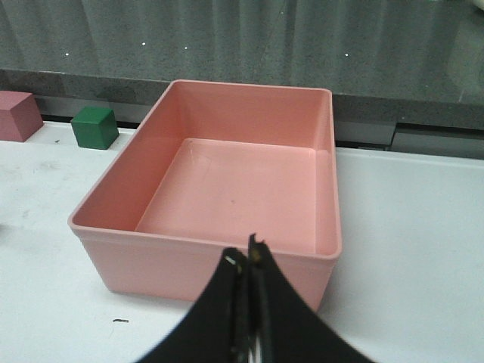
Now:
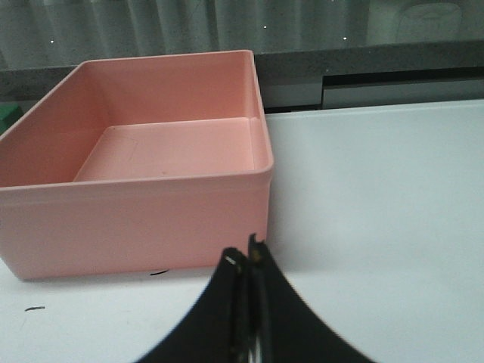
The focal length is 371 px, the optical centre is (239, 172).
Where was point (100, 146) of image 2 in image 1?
[178, 159]
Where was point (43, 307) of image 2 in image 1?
[127, 321]
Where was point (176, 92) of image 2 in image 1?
[252, 118]
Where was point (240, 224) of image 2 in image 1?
[301, 290]
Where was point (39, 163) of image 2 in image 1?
[132, 185]
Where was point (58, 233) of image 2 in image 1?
[148, 266]
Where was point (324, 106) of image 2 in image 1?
[392, 147]
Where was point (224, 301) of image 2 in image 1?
on the gripper
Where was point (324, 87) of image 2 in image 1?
[396, 130]
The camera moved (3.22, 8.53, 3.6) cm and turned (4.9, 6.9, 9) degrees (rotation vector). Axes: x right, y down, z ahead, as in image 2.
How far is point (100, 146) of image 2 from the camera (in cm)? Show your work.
In image 1: (178, 159)
Lens distortion: small
With the camera's turn undone = (178, 159) rotated by (-4.9, -6.9, -9) degrees = (132, 204)
Shift in y = 204 - 146 = 58 px
Pixels from centre = 204 - 172 = 32 px
Depth = (focal length * move down - pixels from centre * move ahead) / shift = (371 * 8.53 - 32 * 3.6) / 58 = (3164.63 - 115.2) / 58 = 3049.43 / 58 = 52.6 cm
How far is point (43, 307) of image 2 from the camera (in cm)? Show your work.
In image 1: (127, 321)
Lens distortion: small
With the camera's turn undone = (127, 321) rotated by (-4.9, -6.9, -9) degrees = (100, 388)
Shift in y = 388 - 307 = 81 px
Pixels from centre = 388 - 172 = 216 px
Depth = (focal length * move down - pixels from centre * move ahead) / shift = (371 * 8.53 - 216 * 3.6) / 81 = (3164.63 - 777.6) / 81 = 2387.03 / 81 = 29.5 cm
